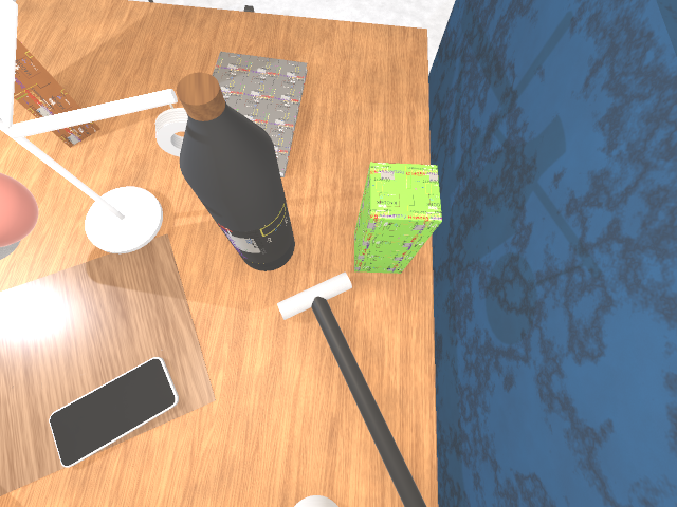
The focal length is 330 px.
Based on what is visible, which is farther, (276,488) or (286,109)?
(286,109)

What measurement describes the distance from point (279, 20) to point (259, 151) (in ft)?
1.877

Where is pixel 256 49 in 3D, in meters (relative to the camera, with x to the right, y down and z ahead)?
(-0.165, -0.411, 0.668)

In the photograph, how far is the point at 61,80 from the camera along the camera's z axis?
24.45 inches

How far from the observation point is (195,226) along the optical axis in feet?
1.755

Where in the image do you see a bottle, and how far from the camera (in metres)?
[235,174], 0.285 metres

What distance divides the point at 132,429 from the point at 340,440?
0.268 meters

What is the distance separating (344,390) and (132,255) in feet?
1.245

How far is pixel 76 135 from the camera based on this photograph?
0.567 meters

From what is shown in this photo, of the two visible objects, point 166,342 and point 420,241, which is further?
point 166,342

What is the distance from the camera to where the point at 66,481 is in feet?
1.358

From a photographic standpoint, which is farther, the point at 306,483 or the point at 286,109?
the point at 286,109

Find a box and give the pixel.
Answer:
(396, 216)

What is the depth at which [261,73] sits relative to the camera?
2.056 feet

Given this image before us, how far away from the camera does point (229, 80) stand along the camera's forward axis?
617 mm

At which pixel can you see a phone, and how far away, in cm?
[112, 411], 43.4 cm

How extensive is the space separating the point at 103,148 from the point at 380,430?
0.634 metres

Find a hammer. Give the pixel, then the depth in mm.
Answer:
[355,380], 444 mm

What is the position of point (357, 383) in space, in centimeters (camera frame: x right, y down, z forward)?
(2.5, 17.4, 44.2)

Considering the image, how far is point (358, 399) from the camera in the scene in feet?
1.441

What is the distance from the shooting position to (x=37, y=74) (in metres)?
0.469
